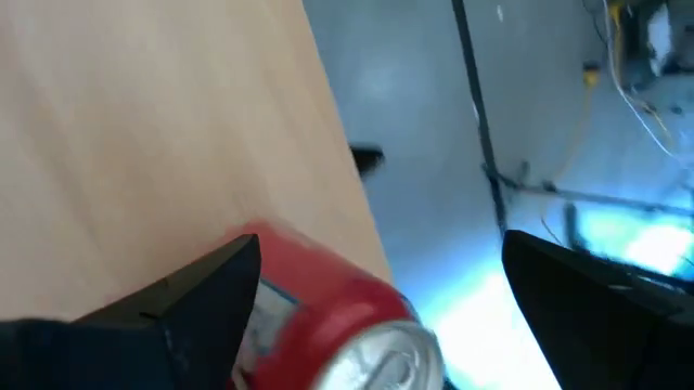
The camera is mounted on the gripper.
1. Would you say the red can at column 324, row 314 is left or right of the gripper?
left
